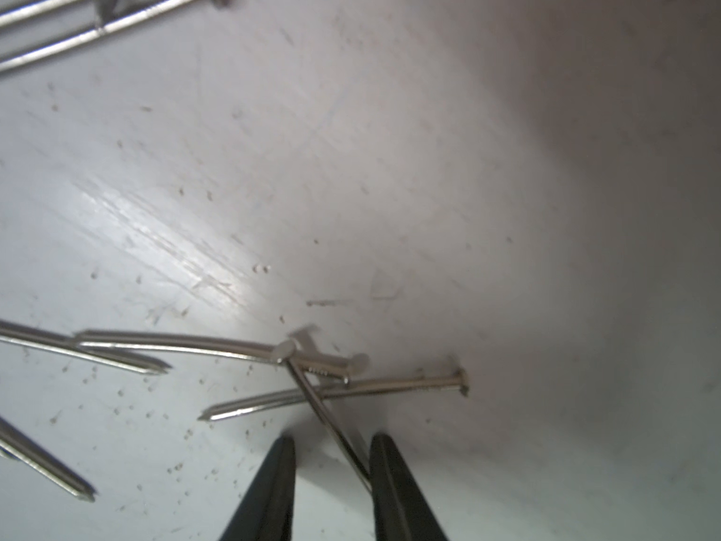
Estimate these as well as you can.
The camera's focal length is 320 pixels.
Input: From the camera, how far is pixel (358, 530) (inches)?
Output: It's 4.2in away.
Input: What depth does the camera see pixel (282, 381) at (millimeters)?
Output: Roughly 85mm from the viewpoint.
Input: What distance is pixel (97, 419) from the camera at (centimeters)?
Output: Depth: 8.3cm.
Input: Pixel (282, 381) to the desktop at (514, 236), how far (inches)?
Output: Approximately 2.6in.
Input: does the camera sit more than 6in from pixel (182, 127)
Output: no
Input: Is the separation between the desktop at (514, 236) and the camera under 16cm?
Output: yes
